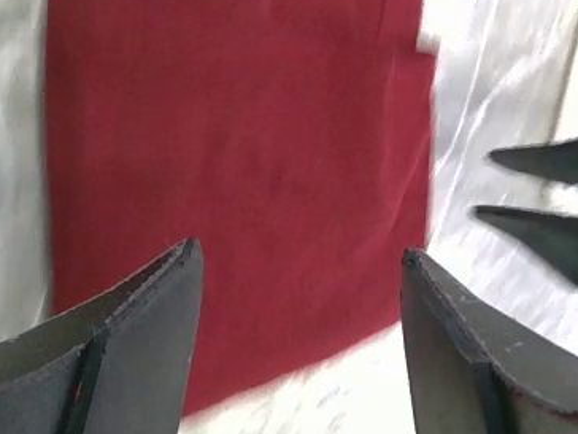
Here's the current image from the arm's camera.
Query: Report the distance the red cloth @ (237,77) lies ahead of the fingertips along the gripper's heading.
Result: 0.158 meters
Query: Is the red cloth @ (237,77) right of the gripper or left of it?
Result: left
